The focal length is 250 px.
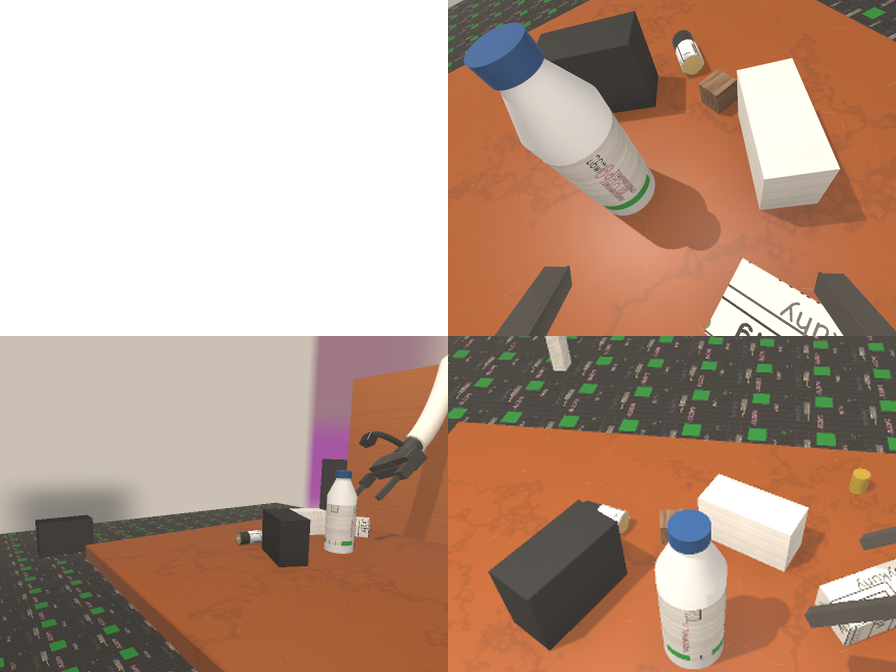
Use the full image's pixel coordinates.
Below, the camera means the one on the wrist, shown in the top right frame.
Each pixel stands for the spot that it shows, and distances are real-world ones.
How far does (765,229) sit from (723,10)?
11.73 inches

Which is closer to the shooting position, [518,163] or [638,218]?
[638,218]

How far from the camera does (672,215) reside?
217mm

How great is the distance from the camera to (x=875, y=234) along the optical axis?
0.174 meters

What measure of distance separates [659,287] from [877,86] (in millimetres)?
257

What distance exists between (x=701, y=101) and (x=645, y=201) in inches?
4.89

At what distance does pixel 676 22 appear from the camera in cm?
35.6

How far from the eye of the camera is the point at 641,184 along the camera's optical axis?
8.13 inches

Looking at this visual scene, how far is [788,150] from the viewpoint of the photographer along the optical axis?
6.33 inches

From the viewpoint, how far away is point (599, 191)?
183 mm

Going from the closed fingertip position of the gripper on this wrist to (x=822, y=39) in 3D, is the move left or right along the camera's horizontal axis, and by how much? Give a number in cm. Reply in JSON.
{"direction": "right", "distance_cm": 15.3}

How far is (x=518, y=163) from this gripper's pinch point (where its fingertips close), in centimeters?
26.6

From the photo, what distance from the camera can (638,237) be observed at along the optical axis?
215mm

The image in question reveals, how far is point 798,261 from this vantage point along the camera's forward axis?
177 millimetres

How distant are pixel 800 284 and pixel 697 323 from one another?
0.075m

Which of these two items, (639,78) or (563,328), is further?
(639,78)

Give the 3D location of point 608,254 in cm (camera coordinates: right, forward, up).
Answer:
(-5.4, 21.4, -7.3)

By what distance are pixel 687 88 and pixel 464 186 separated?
282mm

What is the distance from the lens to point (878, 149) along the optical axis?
0.662 ft

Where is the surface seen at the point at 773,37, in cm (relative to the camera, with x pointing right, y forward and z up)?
(11.7, 29.4, 15.1)

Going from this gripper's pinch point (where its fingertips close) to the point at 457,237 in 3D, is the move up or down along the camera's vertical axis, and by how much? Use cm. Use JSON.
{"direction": "down", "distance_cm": 2.3}

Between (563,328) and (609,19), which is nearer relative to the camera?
(563,328)

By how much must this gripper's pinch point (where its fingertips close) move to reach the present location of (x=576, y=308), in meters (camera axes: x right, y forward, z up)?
(-0.083, 0.086, -0.061)

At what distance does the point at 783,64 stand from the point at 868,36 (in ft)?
0.468

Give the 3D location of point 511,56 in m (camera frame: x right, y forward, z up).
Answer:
(-0.067, 0.106, 0.047)

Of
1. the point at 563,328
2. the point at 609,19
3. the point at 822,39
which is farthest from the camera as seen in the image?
the point at 822,39

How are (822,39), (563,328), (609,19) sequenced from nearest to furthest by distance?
(563,328)
(609,19)
(822,39)
